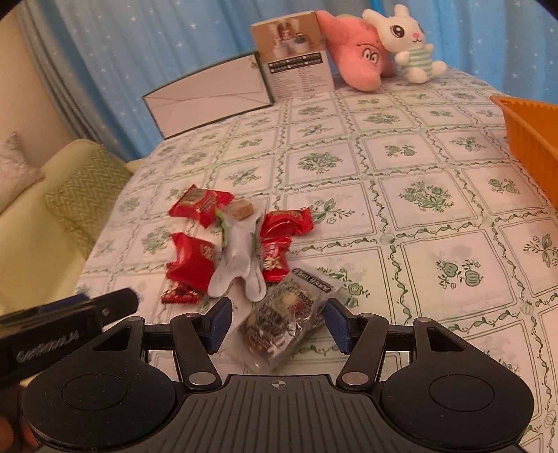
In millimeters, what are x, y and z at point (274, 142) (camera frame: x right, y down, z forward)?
(-5, -143, 359)

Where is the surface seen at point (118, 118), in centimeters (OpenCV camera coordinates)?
(-78.0, -60.0, 100.5)

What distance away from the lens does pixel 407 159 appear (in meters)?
0.260

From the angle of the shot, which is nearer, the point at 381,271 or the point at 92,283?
the point at 381,271

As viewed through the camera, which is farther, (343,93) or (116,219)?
(343,93)

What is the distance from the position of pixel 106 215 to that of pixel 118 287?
88.6cm

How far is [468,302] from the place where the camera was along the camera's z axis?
5.65 inches

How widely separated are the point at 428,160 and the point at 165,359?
325 mm

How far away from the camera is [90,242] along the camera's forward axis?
0.938 meters

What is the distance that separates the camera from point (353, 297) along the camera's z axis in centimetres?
17.8

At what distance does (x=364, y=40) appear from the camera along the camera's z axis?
39.0cm

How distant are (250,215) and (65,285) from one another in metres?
1.103

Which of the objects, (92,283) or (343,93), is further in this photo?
(343,93)

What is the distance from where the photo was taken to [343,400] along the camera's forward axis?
4.9cm

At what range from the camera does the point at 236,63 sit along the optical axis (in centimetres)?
42.1

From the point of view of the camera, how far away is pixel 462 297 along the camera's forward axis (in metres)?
0.147

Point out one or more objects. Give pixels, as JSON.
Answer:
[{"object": "clear crinkly snack packet", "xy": [285, 323]}]

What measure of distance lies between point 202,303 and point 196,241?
53 millimetres
